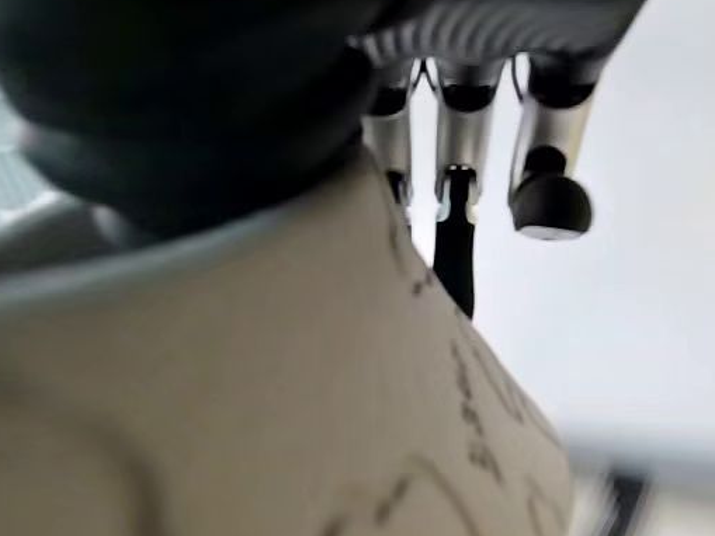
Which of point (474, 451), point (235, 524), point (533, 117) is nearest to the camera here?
point (235, 524)

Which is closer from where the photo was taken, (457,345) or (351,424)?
(351,424)

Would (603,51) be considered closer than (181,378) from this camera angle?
No

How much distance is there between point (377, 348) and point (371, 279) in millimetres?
11

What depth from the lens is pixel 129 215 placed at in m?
0.06

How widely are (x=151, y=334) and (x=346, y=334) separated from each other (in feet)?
0.09

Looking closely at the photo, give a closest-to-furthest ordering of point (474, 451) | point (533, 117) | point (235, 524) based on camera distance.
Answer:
1. point (235, 524)
2. point (474, 451)
3. point (533, 117)

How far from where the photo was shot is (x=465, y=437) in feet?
0.24

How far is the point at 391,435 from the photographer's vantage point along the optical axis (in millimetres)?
63

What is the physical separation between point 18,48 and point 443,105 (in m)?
0.10

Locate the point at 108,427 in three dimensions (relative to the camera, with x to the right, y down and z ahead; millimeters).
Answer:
(-25, 16, 44)

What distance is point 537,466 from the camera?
0.09 metres

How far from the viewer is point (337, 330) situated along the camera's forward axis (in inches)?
2.53

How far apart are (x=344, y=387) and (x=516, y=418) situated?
0.05m

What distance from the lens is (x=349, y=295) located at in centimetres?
6.6

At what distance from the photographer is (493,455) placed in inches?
3.06

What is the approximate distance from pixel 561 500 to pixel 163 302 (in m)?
0.10

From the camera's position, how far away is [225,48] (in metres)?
0.05

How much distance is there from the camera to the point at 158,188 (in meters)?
0.06

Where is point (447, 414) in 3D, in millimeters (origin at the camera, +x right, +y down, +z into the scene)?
(15, 25, 72)

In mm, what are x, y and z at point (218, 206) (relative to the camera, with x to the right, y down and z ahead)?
(-19, -8, 60)

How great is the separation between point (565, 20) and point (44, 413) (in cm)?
8.8

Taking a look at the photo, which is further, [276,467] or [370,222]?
[370,222]
